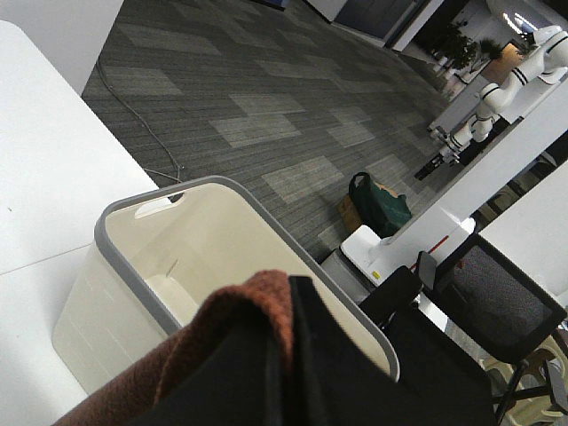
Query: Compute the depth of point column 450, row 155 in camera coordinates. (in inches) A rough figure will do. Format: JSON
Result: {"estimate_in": 75}
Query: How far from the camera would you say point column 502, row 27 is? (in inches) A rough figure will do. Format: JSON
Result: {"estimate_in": 262}
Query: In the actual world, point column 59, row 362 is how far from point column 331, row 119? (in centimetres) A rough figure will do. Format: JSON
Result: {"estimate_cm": 381}
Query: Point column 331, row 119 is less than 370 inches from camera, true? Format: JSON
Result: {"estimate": true}
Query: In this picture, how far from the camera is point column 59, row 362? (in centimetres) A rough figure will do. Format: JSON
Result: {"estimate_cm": 54}
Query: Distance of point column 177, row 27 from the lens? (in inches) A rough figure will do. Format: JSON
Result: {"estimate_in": 143}
